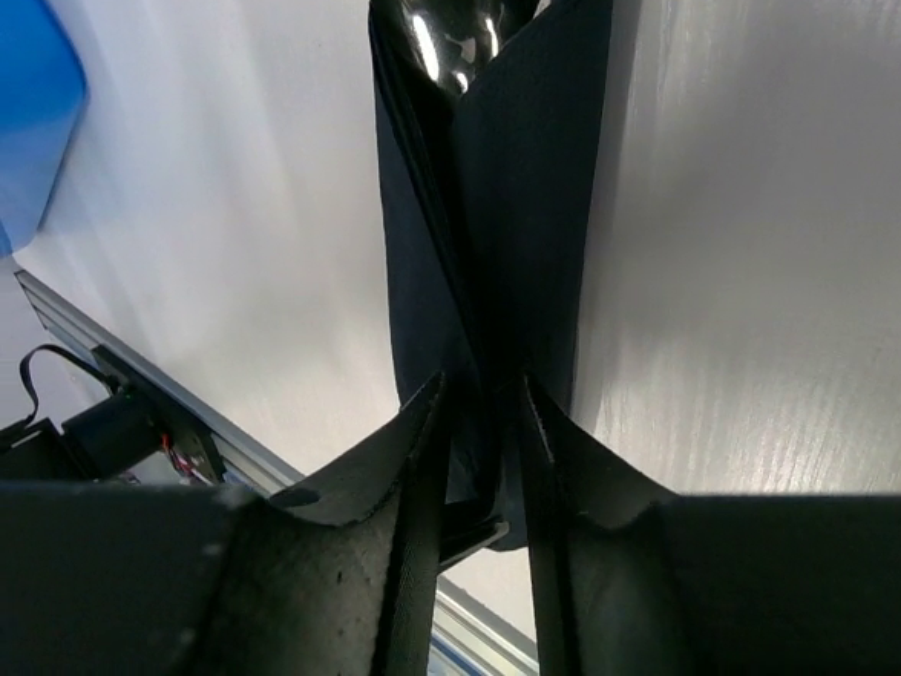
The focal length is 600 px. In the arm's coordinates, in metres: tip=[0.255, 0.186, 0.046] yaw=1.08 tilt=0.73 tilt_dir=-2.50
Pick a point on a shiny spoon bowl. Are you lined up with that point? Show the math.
Shiny spoon bowl: pixel (452, 9)
Where the gripper would land if lowered straight down: (482, 379)
Gap right in the image ≈ -0.025 m
Gap up in the image ≈ 0.079 m
Image right, in the arm's axes = (cos(yaw), sin(yaw)) = (cos(1.08), sin(1.08)) = (0.471, 0.882)
Image up, in the arm's axes = (-sin(yaw), cos(yaw)) = (-0.882, 0.471)
Move = gap right × image right + gap up × image up = -0.025 × (0.471, 0.882) + 0.079 × (-0.882, 0.471) = (-0.081, 0.015) m
New position = tip + move = (0.255, 0.186) + (-0.081, 0.015) = (0.174, 0.201) m
Length of the move = √((-0.081)² + 0.015²) = 0.082 m
Lined up (within 0.02 m)? 0.082 ≥ 0.02, so no
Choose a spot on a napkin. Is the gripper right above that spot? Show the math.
Napkin: pixel (521, 201)
Where the gripper would land if lowered straight down: (482, 379)
Gap right in the image ≈ -0.002 m
Gap up in the image ≈ 0.041 m
Image right, in the arm's axes = (cos(yaw), sin(yaw)) = (cos(1.08), sin(1.08)) = (0.471, 0.882)
Image up, in the arm's axes = (-sin(yaw), cos(yaw)) = (-0.882, 0.471)
Move = gap right × image right + gap up × image up = -0.002 × (0.471, 0.882) + 0.041 × (-0.882, 0.471) = (-0.037, 0.018) m
New position = tip + move = (0.255, 0.186) + (-0.037, 0.018) = (0.218, 0.204) m
Length of the move = √((-0.037)² + 0.018²) = 0.041 m
Lined up (within 0.02 m)? 0.041 ≥ 0.02, so no
